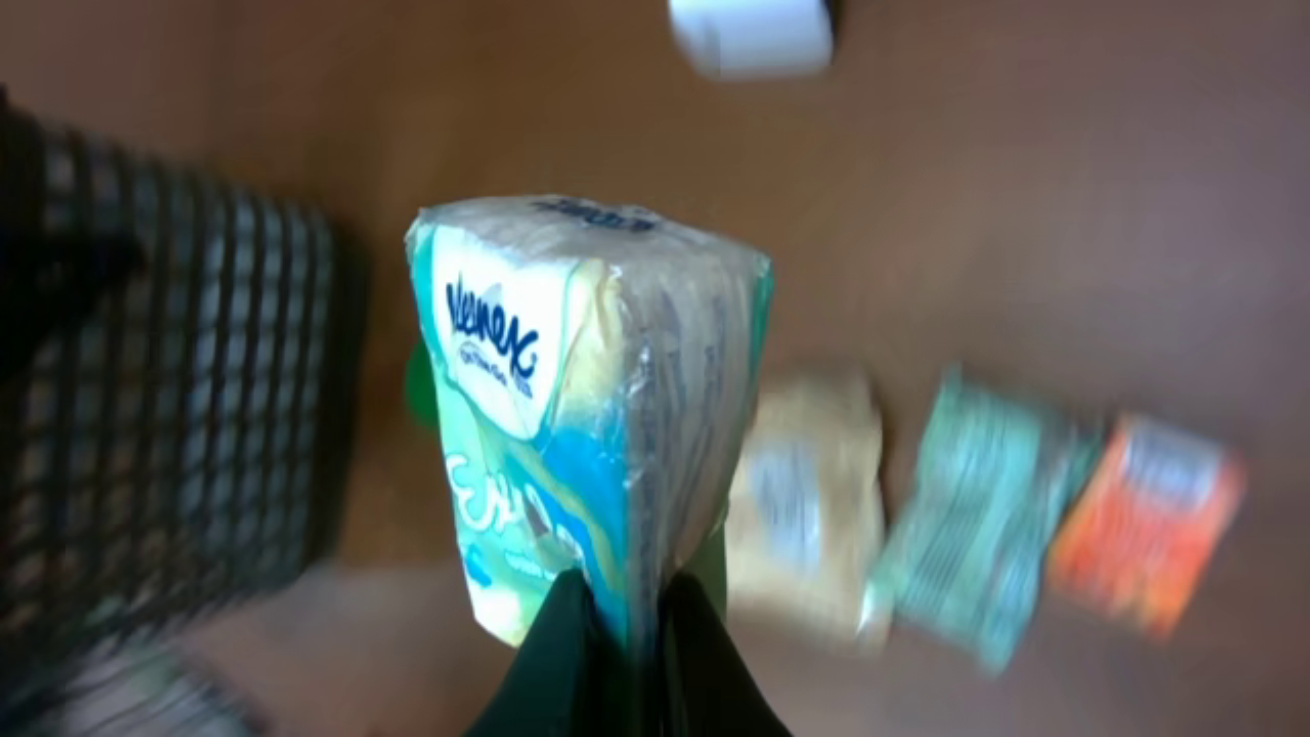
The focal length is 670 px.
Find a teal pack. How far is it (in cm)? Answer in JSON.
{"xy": [594, 306], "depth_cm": 7.4}
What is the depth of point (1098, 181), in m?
0.319
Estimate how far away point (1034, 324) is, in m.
0.331
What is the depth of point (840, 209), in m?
0.385
